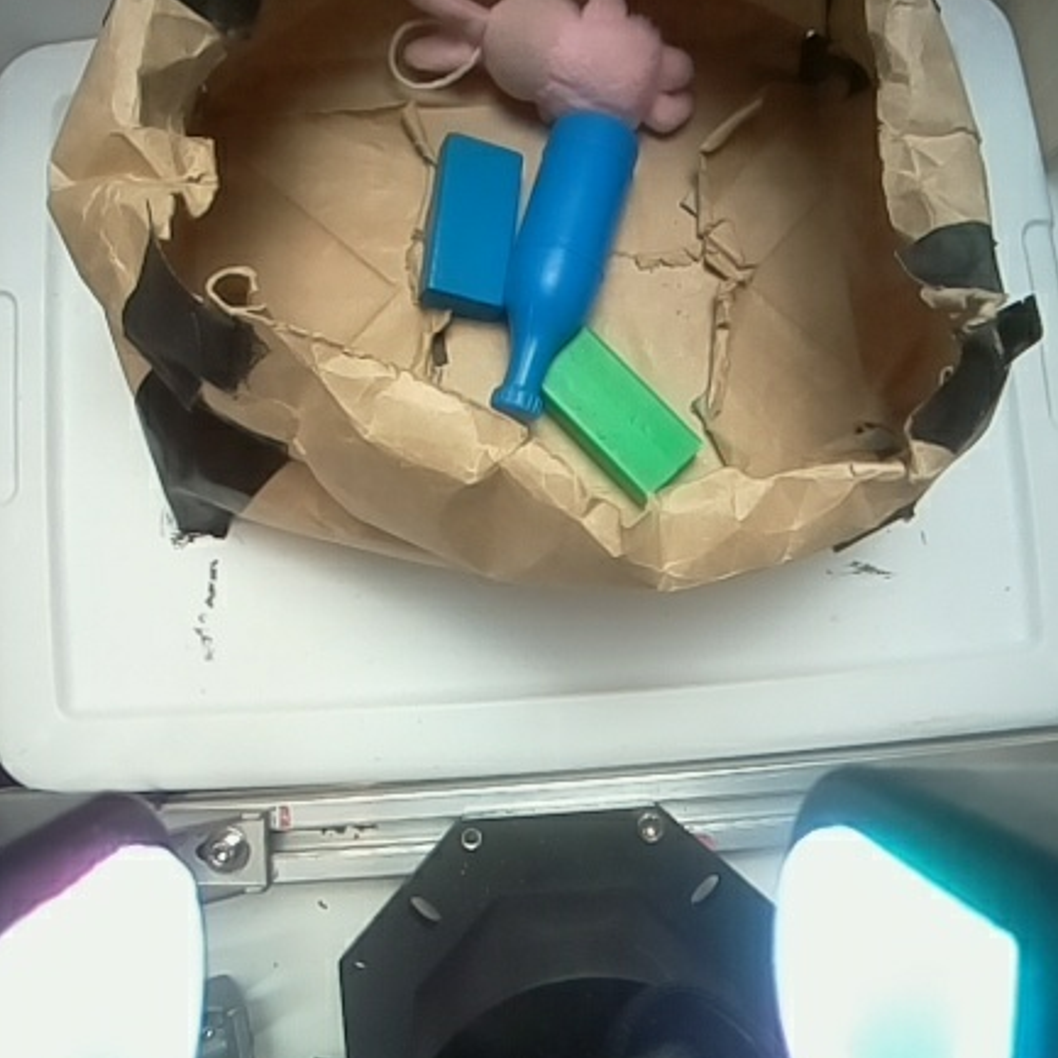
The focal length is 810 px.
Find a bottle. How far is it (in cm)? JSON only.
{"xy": [563, 243], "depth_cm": 27.9}
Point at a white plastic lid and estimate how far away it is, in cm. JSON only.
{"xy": [526, 656], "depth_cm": 29.8}
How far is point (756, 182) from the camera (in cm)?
30.0
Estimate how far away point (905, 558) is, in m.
0.300
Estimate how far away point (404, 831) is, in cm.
29.7
